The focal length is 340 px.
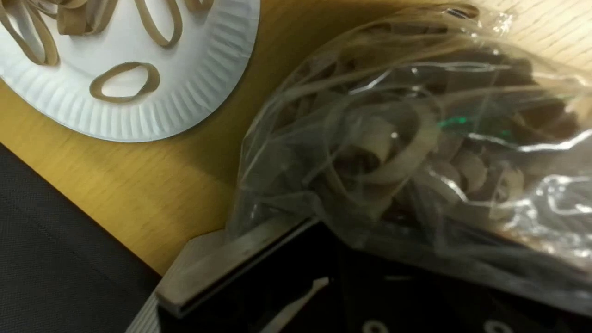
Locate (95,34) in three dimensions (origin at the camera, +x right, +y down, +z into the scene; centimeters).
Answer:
(-14.8, -9.8, 25.1)

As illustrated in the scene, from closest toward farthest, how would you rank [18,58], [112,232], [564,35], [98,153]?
[564,35] → [18,58] → [98,153] → [112,232]

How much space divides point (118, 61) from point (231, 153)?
109mm

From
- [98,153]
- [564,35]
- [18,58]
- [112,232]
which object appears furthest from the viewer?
[112,232]

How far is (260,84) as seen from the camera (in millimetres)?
252

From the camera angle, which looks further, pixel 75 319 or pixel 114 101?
pixel 75 319

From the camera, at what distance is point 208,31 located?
234mm

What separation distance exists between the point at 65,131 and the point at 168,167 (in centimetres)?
9.4

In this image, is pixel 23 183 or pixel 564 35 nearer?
pixel 564 35

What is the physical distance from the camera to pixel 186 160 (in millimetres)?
291

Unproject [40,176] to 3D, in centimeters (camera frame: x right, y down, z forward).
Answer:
(-24.6, 0.9, 32.7)

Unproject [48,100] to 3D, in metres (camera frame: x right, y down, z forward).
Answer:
(-0.198, -0.054, 0.273)

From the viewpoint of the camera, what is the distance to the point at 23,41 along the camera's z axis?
0.257 meters

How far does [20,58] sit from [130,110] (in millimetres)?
90

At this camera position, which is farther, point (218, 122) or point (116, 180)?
point (116, 180)

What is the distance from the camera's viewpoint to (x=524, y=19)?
210 millimetres

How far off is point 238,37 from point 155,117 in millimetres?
95

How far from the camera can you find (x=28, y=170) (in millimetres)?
324

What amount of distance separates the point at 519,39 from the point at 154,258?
363 millimetres

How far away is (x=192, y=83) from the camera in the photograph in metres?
0.252

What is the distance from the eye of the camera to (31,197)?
0.331m

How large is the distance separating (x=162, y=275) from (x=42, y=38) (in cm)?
24.1

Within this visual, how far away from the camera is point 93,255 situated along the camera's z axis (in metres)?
0.353
